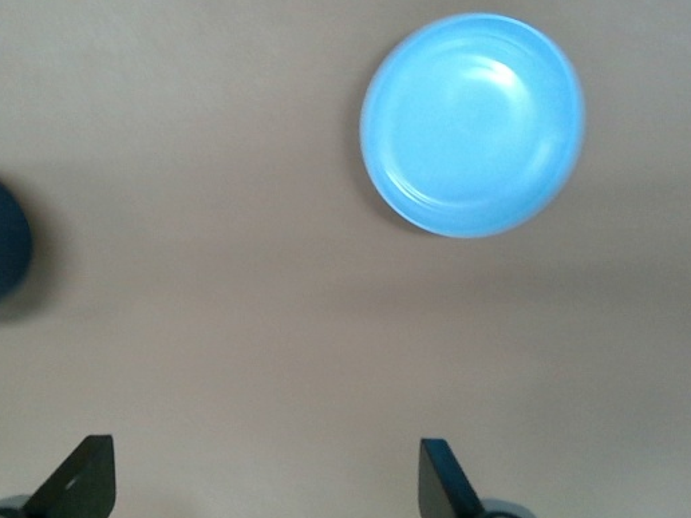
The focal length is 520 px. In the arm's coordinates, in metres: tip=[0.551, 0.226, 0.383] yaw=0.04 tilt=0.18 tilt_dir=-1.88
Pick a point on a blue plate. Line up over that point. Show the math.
Blue plate: at (470, 129)
Going straight down, the gripper lands at: (314, 215)
Offset right in the image ≈ 0.152 m
Offset up in the image ≈ 0.086 m
Image right, in the arm's axes = (cos(yaw), sin(yaw)) = (cos(0.04), sin(0.04)) = (0.999, 0.040)
Image up, in the arm's axes = (-sin(yaw), cos(yaw)) = (-0.040, 0.999)
Move = offset right × image right + offset up × image up = 0.152 × (0.999, 0.040) + 0.086 × (-0.040, 0.999) = (0.148, 0.092) m
Goal = tip + move = (0.551, 0.226) + (0.148, 0.092) = (0.699, 0.318) m
Length of the move = √(0.148² + 0.092²) = 0.174 m
Lined up before moving (within 0.02 m)? 0.174 ≥ 0.02, so no
